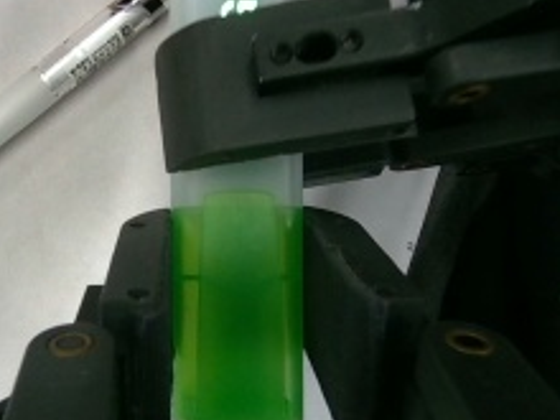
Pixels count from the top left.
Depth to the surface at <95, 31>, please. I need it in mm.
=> Maybe 157 mm.
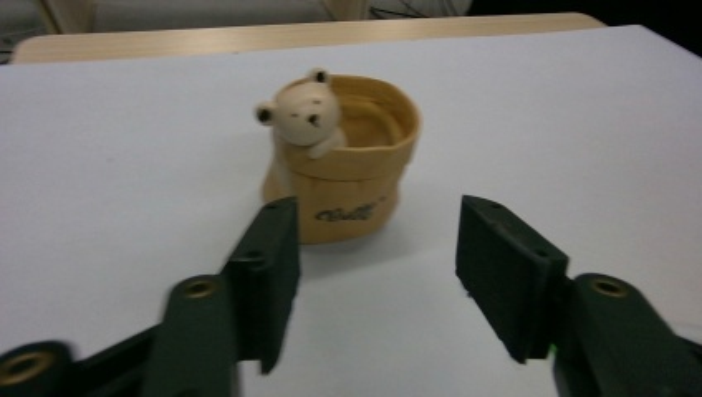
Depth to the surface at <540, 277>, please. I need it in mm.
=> Maybe 71 mm.
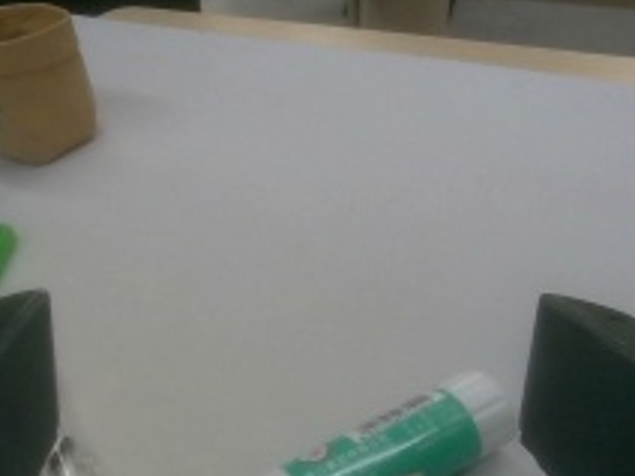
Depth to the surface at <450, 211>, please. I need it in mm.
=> Maybe 327 mm.
